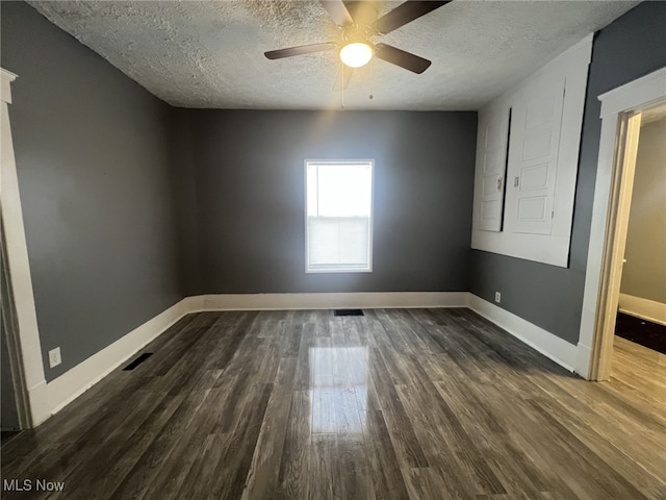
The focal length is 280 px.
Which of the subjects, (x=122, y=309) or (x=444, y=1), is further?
(x=122, y=309)

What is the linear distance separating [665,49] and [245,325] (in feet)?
13.5

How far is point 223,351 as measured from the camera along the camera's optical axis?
9.03 ft

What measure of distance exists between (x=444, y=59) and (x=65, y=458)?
12.6 feet

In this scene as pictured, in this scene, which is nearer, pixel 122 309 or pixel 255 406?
pixel 255 406

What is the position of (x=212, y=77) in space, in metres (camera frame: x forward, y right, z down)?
(2.81, -1.20, -1.72)

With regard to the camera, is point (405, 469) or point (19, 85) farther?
point (19, 85)

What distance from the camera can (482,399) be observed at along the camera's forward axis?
201 centimetres

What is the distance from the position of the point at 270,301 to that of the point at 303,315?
56 centimetres

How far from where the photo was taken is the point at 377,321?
3525mm

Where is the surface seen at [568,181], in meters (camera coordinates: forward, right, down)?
(2.41, 2.02, -0.58)

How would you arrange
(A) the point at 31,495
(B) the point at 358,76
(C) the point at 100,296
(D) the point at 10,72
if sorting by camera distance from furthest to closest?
1. (B) the point at 358,76
2. (C) the point at 100,296
3. (D) the point at 10,72
4. (A) the point at 31,495

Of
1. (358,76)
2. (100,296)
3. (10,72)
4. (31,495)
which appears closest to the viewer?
(31,495)

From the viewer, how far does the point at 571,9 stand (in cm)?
189

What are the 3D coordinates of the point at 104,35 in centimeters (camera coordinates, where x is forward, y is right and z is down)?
(212, -172, -161)

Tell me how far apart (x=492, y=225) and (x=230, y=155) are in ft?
11.4

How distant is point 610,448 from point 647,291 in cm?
321

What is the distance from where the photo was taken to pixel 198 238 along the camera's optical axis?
3.85 metres

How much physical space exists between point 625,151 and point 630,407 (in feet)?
5.84

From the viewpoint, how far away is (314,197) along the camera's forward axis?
3.94 metres

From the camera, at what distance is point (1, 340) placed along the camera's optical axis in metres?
1.64

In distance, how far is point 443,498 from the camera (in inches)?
51.1

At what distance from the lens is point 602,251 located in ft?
6.99
